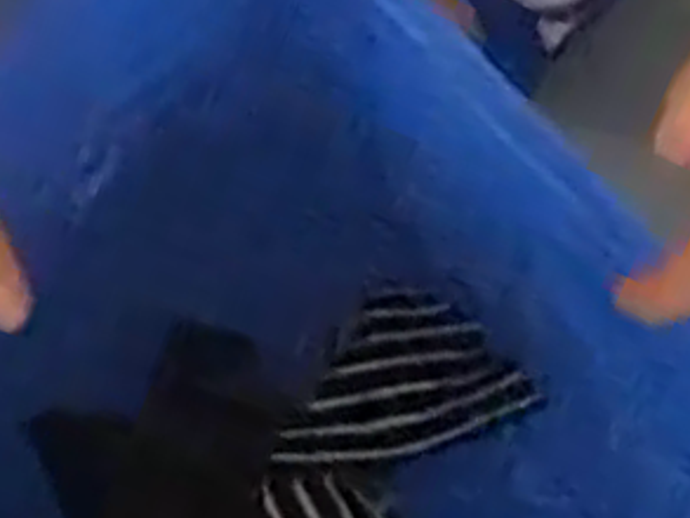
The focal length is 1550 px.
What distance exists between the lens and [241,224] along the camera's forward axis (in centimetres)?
70.4

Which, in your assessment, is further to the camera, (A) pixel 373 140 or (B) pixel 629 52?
(B) pixel 629 52

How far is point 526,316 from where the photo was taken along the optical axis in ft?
2.161

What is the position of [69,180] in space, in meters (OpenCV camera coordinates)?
(-0.124, -0.035, 0.704)

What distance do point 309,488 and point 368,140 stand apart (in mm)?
160

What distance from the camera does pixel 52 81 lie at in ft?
2.298

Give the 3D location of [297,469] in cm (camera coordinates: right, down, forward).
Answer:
(-2.0, 8.8, 64.8)

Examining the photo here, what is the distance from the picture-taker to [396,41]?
69.6 cm

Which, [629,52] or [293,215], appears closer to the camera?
[293,215]

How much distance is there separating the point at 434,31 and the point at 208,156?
0.116m

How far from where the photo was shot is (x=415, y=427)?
65.2 centimetres

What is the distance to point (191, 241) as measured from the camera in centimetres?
70.4

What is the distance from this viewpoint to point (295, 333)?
2.260 ft

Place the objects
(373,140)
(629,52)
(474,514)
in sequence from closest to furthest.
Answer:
(474,514), (373,140), (629,52)

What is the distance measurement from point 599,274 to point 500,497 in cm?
10.3

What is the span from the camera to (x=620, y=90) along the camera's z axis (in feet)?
4.246

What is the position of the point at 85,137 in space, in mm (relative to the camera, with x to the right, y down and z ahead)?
(-117, -55, 704)

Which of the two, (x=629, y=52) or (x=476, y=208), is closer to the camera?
(x=476, y=208)

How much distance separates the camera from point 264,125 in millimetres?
704

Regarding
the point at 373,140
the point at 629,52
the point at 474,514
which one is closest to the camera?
the point at 474,514

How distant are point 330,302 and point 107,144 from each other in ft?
0.409

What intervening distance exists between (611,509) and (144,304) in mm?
228

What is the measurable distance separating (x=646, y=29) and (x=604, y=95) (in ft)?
0.210
